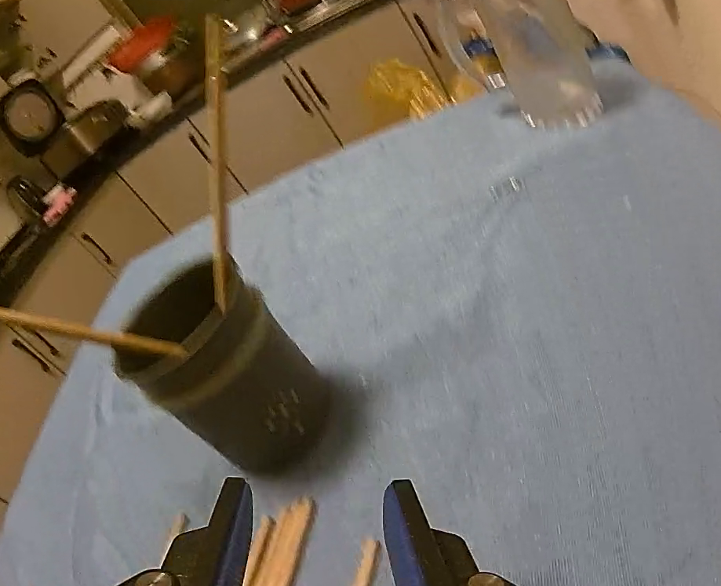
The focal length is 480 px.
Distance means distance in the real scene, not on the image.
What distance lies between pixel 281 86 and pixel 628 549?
142.0 cm

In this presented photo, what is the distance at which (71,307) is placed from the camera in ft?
3.786

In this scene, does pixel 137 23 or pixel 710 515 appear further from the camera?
pixel 137 23

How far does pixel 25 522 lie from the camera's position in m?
0.326

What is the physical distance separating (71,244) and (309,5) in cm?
119.0

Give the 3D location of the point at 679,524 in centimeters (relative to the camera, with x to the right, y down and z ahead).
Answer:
(12.5, 8.0, 13.7)

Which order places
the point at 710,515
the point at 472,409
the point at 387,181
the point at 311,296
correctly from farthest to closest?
the point at 387,181, the point at 311,296, the point at 472,409, the point at 710,515

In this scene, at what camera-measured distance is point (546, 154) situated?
1.153 ft

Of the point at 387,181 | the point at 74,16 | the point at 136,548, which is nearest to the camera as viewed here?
the point at 136,548

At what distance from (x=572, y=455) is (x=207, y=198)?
5.192 ft

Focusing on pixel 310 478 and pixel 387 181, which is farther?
pixel 387 181

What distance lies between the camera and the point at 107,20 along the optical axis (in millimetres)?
1567

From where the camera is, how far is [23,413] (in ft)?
2.967

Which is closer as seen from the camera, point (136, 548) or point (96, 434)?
point (136, 548)

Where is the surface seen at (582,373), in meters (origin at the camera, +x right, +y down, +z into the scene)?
(0.105, 0.034, 0.208)

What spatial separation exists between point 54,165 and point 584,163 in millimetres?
1719

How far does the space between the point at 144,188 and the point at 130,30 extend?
0.796 metres

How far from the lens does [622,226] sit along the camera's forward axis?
26.1 centimetres

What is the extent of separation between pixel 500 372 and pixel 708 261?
0.137 meters

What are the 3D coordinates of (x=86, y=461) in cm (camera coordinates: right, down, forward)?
(-23.4, 13.9, 34.5)

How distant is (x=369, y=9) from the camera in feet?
3.837

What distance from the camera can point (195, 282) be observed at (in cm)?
24.8

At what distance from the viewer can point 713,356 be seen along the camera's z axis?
17.7cm
